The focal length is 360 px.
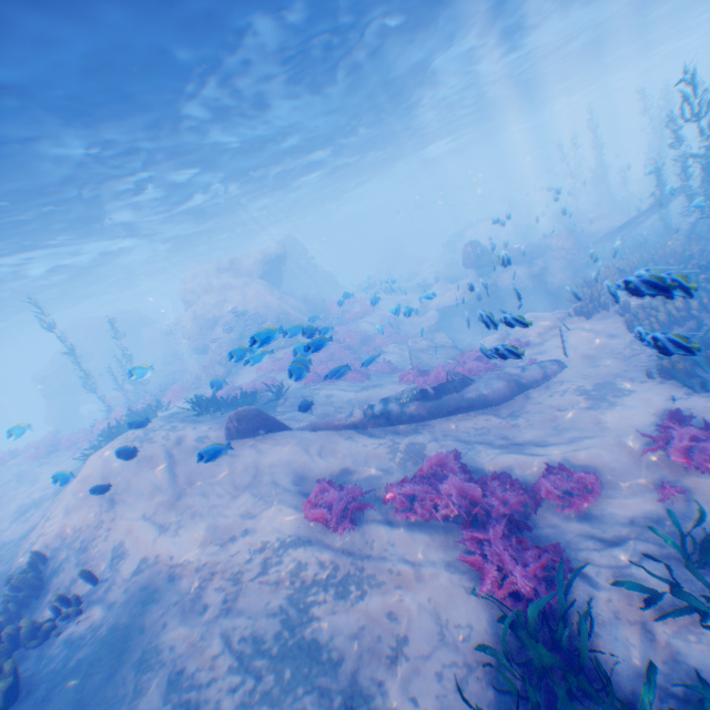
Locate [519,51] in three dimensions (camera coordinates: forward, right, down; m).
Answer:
(21.55, 10.00, -18.42)

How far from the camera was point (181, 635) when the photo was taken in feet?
19.7

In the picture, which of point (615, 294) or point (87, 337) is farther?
point (87, 337)

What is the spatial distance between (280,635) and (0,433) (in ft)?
329

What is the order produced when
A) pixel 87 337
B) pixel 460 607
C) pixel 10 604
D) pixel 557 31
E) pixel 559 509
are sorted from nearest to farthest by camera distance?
pixel 460 607
pixel 559 509
pixel 10 604
pixel 557 31
pixel 87 337

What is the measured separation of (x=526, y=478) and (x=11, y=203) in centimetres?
2112

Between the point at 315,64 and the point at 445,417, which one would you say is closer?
the point at 445,417

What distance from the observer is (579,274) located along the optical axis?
19.1 meters

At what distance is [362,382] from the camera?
15461mm

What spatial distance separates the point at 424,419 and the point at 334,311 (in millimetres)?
17584

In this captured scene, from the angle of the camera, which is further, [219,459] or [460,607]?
[219,459]

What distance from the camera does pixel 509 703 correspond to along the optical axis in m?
4.30

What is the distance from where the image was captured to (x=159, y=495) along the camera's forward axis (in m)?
9.13

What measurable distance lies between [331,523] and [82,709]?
4.57 m

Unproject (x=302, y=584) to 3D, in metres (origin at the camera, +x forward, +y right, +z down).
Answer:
(6.36, -0.94, 4.10)

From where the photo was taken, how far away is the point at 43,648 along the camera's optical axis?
6.60 meters

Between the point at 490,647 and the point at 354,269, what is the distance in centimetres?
6607

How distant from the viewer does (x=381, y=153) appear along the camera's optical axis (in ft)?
105

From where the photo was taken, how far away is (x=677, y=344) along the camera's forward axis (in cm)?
523

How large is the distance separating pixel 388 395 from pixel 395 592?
7.49 m

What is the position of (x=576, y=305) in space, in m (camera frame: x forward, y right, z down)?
(13.90, 8.66, -1.93)

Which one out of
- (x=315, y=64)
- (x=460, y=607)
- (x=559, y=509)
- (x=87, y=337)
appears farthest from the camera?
(x=87, y=337)

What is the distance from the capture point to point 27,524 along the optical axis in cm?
1259
